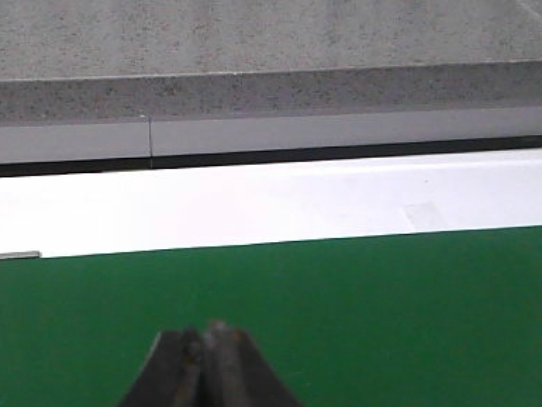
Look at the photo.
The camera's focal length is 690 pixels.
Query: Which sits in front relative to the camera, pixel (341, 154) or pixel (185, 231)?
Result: Pixel (185, 231)
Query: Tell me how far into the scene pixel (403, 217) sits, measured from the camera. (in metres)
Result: 0.599 m
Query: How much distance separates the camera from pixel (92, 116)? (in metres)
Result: 0.588 m
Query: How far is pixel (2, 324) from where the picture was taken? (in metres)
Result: 0.381 m
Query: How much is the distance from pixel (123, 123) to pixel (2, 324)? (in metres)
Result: 0.264 m
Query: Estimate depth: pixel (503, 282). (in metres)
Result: 0.432 m
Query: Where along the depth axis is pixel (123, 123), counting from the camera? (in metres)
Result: 0.603 m
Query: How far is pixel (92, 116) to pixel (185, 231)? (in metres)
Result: 0.132 m
